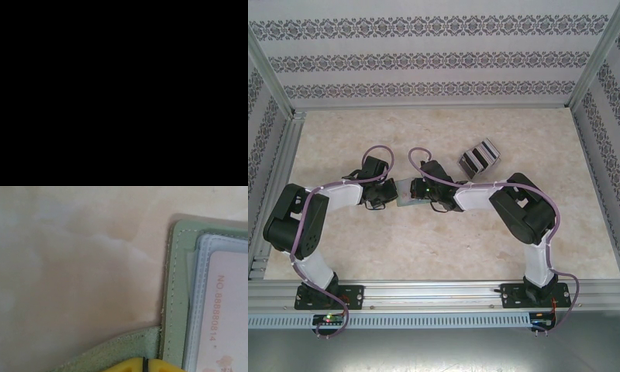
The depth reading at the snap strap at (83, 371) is 8.6 cm.
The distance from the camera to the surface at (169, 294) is 9.2 cm.
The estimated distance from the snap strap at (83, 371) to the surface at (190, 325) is 4.4 cm.
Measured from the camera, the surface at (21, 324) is 7.7 cm away.
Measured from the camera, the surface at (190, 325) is 9.3 cm away.
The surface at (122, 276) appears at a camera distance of 8.7 cm.
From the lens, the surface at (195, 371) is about 9.5 cm away.
